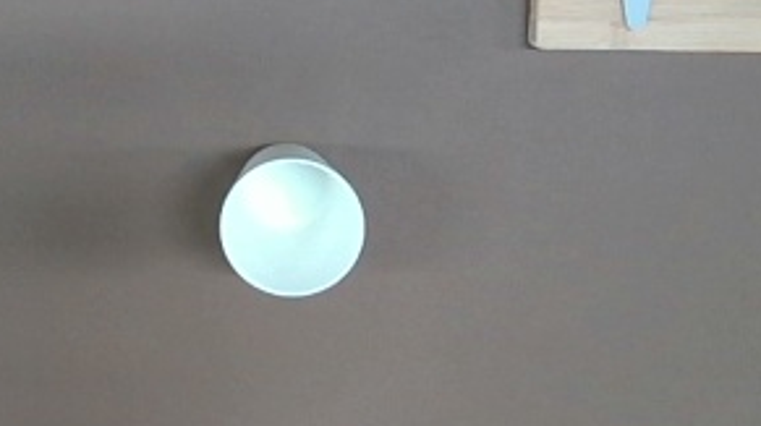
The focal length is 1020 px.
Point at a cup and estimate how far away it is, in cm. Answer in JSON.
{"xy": [294, 223], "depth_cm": 53.4}
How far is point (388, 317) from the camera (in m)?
0.63
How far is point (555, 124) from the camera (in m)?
0.61
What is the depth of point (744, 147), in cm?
60.8
